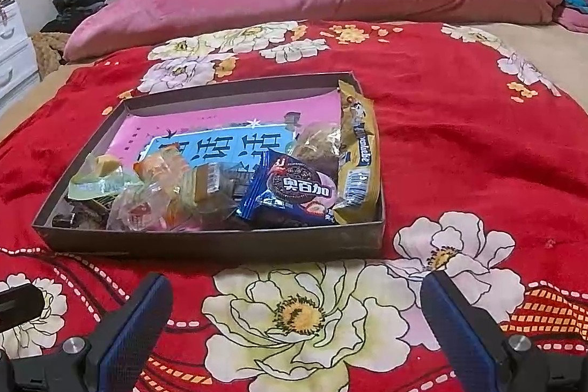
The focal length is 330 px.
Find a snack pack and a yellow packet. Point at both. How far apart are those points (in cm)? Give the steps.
Snack pack: at (289, 193), depth ≈ 21.9 cm
Yellow packet: at (360, 142), depth ≈ 23.1 cm
Gap across the image ≈ 6.2 cm
Depth gap = 23.1 - 21.9 = 1.2 cm
Straight-line distance = √(gap across the image² + depth gap²) = √(6.2² + 1.2²) = 6.3 cm
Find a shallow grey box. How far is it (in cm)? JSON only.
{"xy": [336, 242], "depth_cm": 21.2}
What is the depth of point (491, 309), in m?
0.164
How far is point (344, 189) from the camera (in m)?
0.218
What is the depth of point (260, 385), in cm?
15.6
